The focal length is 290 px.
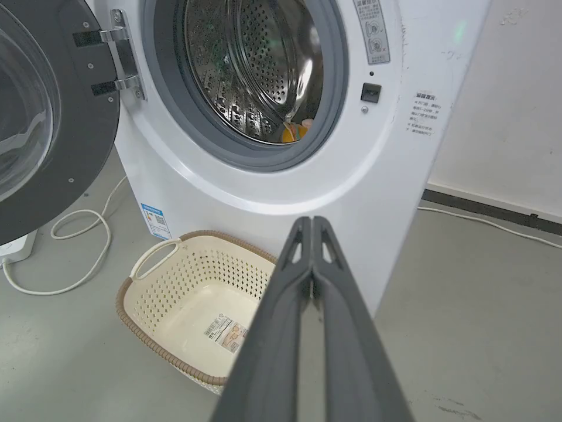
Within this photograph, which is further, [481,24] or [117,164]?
[117,164]

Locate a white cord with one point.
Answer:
[76, 230]

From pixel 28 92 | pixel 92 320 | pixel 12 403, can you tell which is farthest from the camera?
pixel 92 320

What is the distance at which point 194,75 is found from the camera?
0.545 m

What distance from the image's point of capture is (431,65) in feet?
0.932

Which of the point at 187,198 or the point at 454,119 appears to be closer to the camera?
the point at 187,198

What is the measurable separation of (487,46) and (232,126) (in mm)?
647

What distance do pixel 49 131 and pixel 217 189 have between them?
27.0cm

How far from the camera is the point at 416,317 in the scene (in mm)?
626

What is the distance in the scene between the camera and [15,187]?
388 mm

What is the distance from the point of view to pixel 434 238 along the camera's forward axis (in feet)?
2.669

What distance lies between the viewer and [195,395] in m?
0.523

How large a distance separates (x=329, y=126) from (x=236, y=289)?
44.8 centimetres

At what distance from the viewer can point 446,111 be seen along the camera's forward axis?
0.302m

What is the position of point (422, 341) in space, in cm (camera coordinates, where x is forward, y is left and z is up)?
(58.7, -30.2, -28.0)

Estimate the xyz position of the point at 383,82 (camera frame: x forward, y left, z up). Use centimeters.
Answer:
(33.4, -12.3, 15.4)

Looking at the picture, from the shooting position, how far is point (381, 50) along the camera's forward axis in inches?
12.36

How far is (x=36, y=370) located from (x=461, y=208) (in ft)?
3.813
